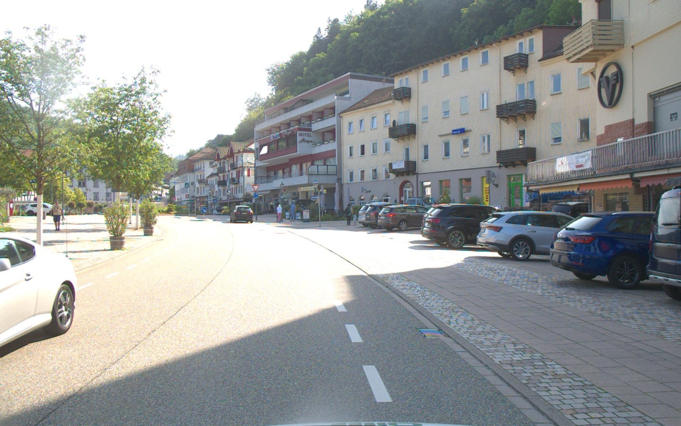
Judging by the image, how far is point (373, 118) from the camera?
6589cm

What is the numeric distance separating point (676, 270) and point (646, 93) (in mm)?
15336

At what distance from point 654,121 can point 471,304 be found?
1629cm

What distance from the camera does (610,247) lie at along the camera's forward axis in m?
10.9

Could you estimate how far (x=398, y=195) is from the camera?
201 feet

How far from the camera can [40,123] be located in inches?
630

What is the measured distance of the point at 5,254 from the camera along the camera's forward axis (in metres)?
6.23

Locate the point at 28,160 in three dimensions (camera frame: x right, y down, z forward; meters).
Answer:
(-9.65, -1.40, 17.39)

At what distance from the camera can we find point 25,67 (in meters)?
15.2

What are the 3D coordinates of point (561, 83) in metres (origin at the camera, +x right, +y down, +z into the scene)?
(16.67, -9.24, 44.30)

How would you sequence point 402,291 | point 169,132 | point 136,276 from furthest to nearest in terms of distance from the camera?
point 169,132 → point 136,276 → point 402,291

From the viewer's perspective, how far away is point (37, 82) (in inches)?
629

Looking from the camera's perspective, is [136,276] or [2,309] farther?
[136,276]

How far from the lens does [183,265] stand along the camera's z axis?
645 inches

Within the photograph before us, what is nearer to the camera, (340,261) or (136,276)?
(136,276)

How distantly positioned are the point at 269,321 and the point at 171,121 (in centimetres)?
2337

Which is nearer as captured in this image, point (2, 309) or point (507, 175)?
point (2, 309)

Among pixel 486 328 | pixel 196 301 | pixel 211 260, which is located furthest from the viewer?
pixel 211 260

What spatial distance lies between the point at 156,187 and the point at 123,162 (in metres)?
12.9

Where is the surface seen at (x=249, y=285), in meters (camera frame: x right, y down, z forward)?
(-1.97, 1.48, 11.66)

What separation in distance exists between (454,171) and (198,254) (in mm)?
37818

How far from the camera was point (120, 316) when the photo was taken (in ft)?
27.7

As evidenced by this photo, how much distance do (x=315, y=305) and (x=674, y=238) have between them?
18.9 feet
